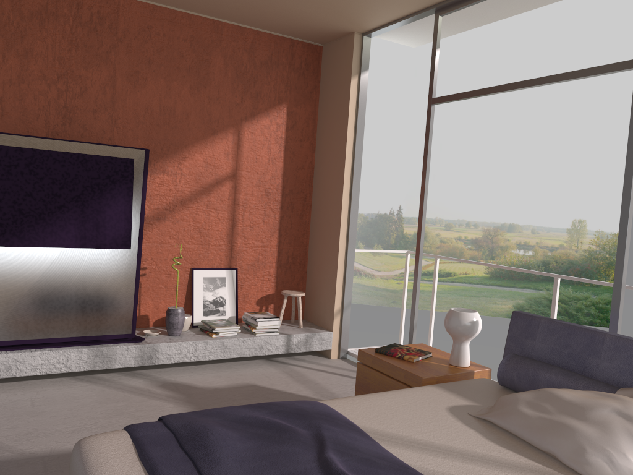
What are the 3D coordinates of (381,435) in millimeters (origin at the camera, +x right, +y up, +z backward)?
(262, -804, -2224)

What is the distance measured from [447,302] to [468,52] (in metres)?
9.77

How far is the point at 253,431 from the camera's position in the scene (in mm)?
2116

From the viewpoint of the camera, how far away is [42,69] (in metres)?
4.41

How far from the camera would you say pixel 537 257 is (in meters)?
21.2

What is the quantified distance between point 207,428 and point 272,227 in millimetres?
3629

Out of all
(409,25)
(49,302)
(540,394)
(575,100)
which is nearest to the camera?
(540,394)

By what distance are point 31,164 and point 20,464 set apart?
2.16 meters

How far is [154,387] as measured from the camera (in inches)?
167

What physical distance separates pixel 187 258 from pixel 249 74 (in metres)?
1.87

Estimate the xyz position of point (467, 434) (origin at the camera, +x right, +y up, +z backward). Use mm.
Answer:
(631, -826, -2299)

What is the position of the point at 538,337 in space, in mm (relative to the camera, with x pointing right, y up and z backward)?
(1212, -545, -2991)

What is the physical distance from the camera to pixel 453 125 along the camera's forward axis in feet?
70.5

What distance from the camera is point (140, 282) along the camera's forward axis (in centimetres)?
494

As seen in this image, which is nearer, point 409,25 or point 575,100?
point 409,25

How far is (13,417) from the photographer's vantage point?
3.50 m

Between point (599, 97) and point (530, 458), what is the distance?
2185 centimetres

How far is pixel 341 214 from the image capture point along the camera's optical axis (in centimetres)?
530

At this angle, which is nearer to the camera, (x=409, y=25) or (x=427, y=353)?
(x=427, y=353)

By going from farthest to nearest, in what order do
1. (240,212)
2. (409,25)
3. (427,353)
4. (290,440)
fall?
(240,212) → (409,25) → (427,353) → (290,440)

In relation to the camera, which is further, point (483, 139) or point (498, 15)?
point (483, 139)

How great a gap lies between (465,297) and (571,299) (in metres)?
3.95

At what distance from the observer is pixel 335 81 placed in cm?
546
